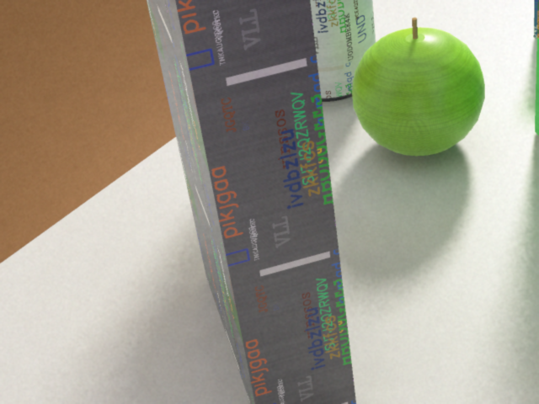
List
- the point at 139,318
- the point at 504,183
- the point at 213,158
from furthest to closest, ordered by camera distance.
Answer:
the point at 504,183 > the point at 139,318 > the point at 213,158

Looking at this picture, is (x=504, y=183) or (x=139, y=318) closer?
(x=139, y=318)

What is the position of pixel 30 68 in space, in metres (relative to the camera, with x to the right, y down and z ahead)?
(-0.492, -0.275, 2.223)

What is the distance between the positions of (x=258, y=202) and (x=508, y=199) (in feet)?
0.630

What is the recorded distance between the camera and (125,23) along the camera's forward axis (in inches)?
91.79

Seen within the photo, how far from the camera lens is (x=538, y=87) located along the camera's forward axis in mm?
513

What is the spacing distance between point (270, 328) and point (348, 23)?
22.7 centimetres

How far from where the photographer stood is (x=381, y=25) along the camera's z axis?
638 millimetres

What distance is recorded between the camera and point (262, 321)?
14.48 inches

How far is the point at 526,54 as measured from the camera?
0.592 metres

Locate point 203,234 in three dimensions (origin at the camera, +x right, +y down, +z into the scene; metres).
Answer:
(-0.026, 0.013, 0.423)

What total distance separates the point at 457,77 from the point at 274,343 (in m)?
0.180

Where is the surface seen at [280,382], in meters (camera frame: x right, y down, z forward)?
(0.004, 0.065, 0.387)

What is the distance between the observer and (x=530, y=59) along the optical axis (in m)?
0.587

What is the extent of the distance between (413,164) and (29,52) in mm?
1871

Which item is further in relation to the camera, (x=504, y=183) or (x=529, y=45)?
(x=529, y=45)

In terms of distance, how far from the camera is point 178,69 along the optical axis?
0.337 metres

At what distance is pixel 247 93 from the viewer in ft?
1.033

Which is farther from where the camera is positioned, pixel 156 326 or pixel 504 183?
pixel 504 183

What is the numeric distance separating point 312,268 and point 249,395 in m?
0.071

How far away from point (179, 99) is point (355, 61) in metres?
0.217

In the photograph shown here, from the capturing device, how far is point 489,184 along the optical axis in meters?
0.504

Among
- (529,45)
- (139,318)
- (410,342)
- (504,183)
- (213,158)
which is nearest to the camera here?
(213,158)
